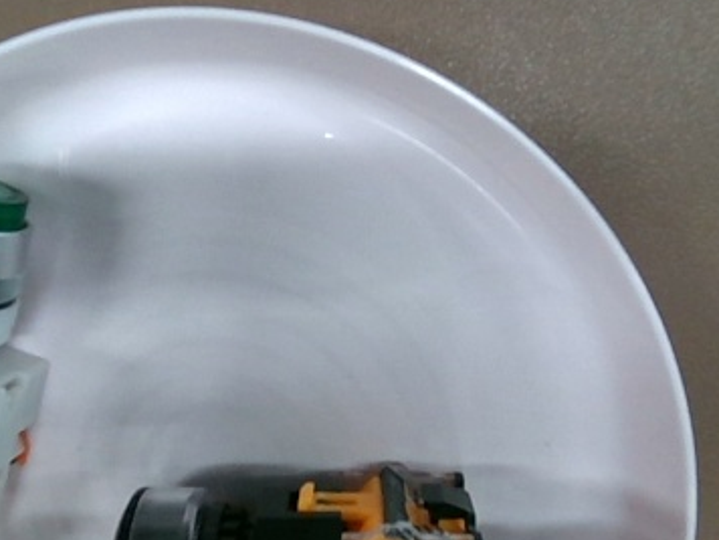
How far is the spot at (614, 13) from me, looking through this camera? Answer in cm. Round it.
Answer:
15 centimetres
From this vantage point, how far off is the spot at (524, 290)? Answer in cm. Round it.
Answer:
15 centimetres
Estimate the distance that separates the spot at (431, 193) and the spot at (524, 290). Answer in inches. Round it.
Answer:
1 inch
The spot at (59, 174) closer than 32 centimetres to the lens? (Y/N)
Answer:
Y
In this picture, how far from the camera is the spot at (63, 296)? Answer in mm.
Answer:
159 millimetres
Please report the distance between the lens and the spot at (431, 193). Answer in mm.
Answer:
148 millimetres
